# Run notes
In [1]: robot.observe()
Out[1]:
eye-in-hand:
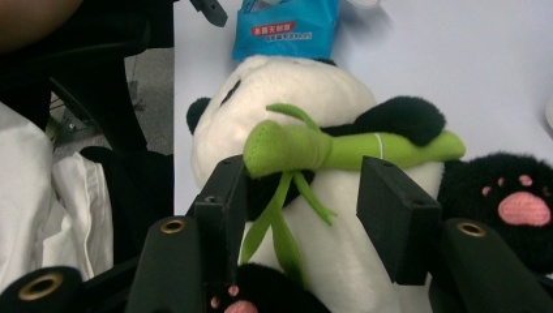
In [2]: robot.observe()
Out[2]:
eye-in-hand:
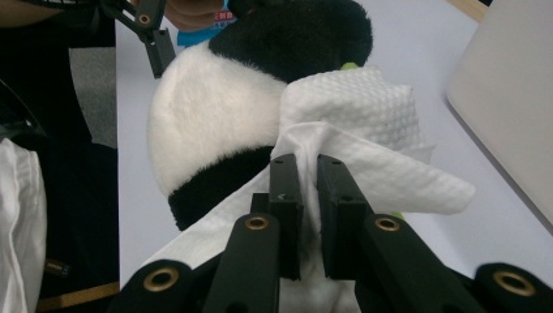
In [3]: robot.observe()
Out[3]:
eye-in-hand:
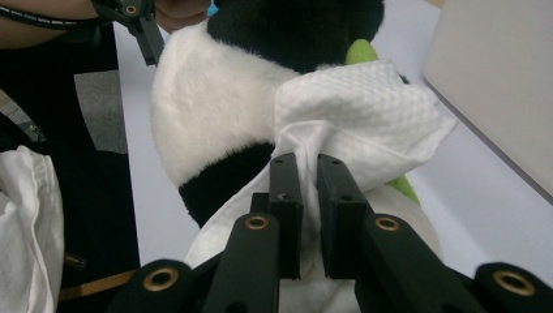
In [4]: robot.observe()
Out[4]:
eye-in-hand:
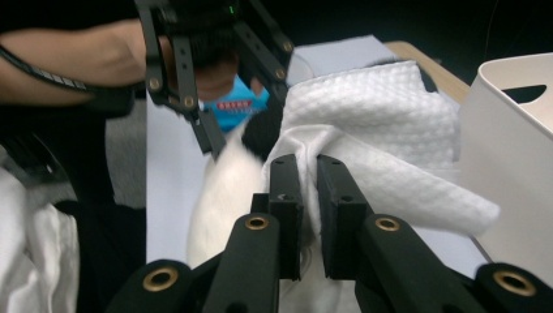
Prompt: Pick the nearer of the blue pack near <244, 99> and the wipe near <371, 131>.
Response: the wipe

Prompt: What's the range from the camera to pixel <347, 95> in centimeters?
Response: 12.4 centimetres

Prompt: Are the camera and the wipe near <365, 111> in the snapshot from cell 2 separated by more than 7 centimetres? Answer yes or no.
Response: yes

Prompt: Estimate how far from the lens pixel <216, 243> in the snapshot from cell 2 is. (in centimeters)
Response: 9.5 centimetres

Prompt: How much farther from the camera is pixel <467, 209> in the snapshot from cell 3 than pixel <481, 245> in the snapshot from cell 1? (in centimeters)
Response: 17.5 centimetres

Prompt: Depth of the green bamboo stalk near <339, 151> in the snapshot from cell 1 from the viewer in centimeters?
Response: 14.7 centimetres

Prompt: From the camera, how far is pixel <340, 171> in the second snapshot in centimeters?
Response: 9.0 centimetres

